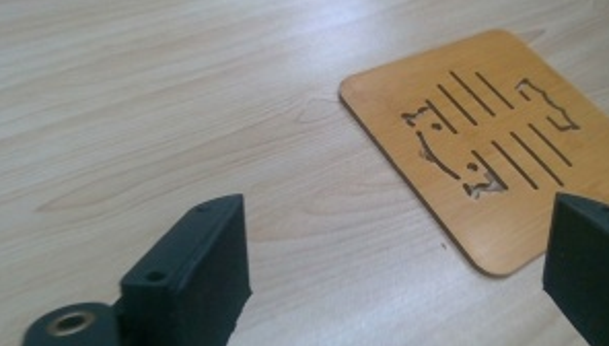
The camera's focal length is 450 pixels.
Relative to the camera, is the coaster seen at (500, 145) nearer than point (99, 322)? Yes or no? no
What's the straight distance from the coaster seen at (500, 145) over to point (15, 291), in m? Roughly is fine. Close to 0.24 metres.
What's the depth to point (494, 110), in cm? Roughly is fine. It's roughly 25 centimetres from the lens.
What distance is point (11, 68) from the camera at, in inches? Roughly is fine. About 10 inches.
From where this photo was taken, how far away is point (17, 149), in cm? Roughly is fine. I'd say 22 centimetres.
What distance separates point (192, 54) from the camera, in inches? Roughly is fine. Point (192, 54) sits about 11 inches away.
